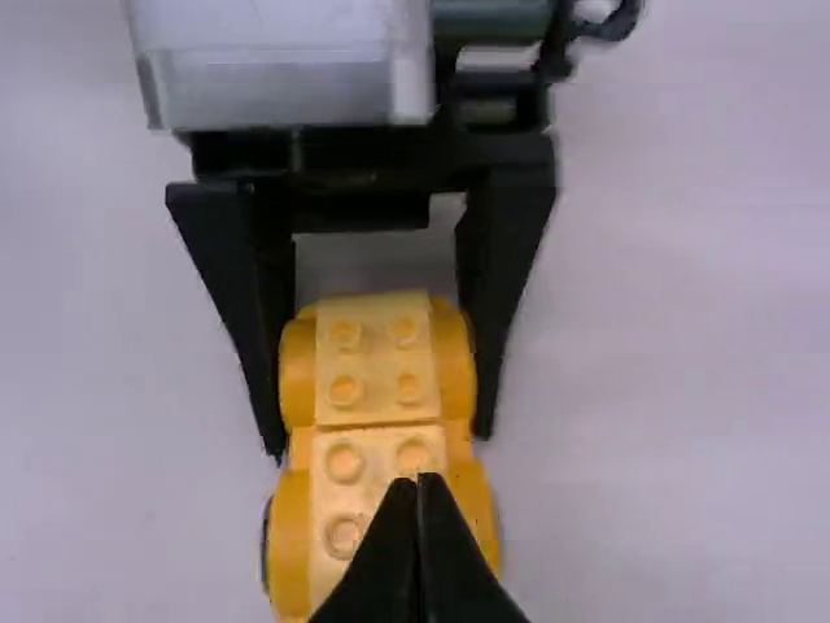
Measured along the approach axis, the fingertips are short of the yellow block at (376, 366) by 4.9 cm.
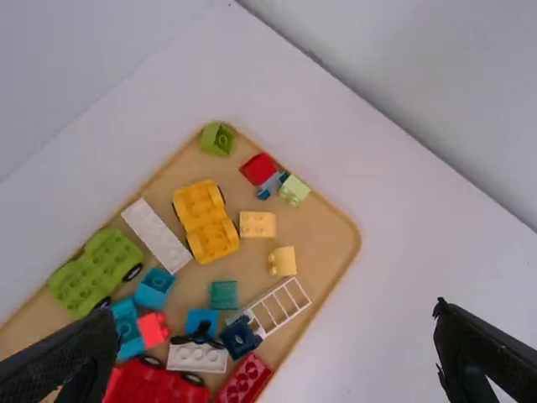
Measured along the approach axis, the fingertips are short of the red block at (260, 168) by 32.7 cm.
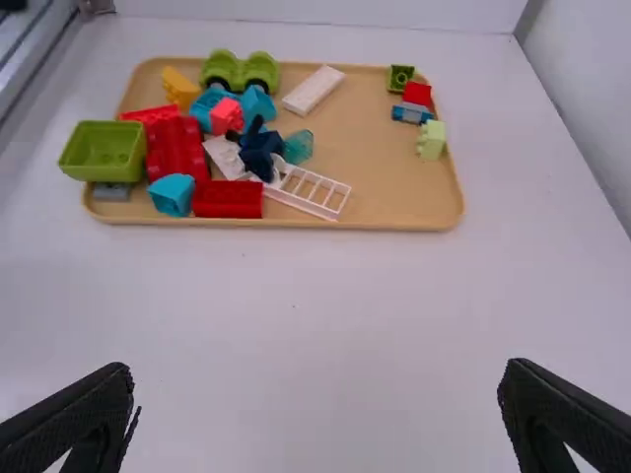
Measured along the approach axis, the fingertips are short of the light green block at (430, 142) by 35.7 cm.
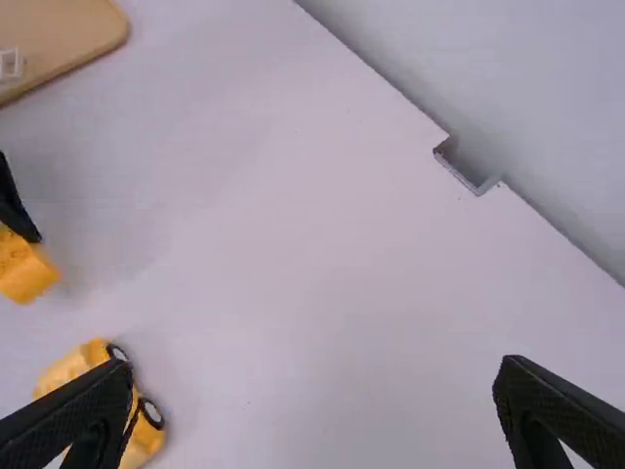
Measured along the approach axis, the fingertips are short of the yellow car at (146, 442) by 10.1 cm.
